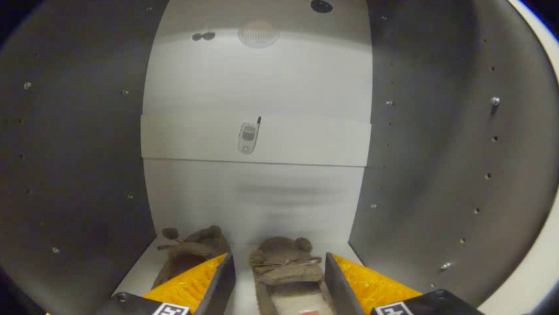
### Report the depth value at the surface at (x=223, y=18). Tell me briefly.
Approximately 10.5 inches.

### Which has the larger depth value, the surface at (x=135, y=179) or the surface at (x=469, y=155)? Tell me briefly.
The surface at (x=135, y=179) lies farther out.

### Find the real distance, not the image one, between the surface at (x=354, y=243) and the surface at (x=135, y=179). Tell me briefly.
About 14.2 inches, straight-line.

